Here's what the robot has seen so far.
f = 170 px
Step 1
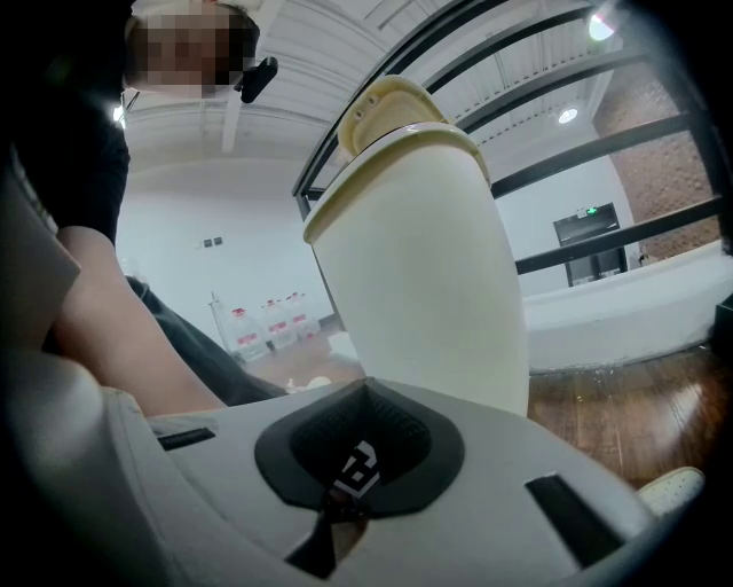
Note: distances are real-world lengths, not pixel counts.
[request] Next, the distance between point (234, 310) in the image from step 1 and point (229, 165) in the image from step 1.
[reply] about 2.29 m
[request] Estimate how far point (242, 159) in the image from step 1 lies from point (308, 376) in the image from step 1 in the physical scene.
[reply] about 3.37 m
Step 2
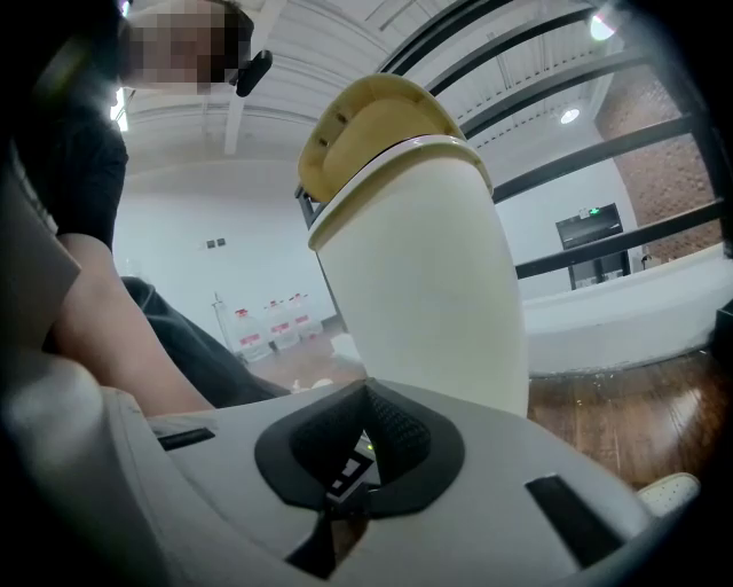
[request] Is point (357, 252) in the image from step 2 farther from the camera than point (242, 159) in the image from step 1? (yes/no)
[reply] no
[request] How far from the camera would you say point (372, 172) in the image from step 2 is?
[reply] about 0.12 m
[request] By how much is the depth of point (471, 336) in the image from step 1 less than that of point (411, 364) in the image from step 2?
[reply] 0.03 m
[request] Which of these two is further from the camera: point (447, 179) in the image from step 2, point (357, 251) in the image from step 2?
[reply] point (357, 251) in the image from step 2
